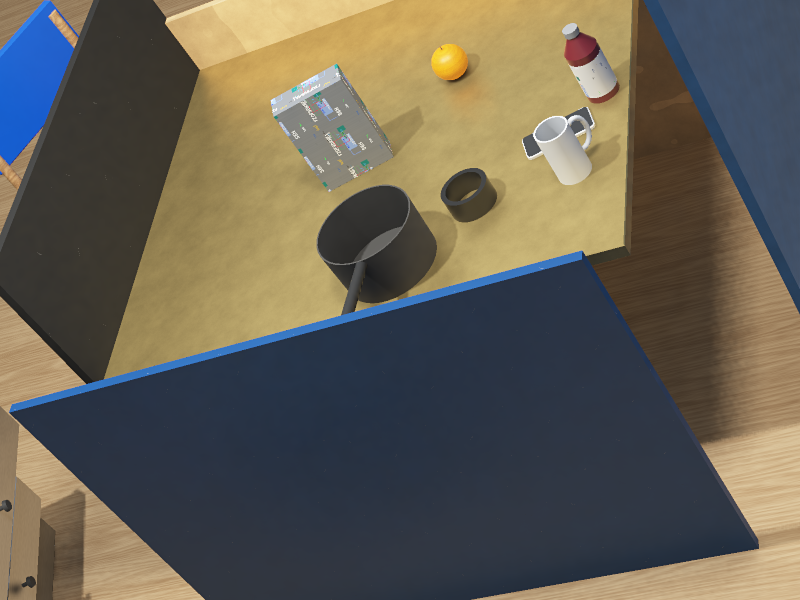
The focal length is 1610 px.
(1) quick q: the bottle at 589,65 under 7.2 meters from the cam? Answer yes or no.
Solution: Yes.
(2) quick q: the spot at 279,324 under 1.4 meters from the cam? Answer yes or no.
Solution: No.
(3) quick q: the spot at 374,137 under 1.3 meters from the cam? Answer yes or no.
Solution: No.
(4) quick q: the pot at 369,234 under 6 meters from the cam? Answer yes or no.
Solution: Yes.
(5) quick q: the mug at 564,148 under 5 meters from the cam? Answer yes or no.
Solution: Yes.
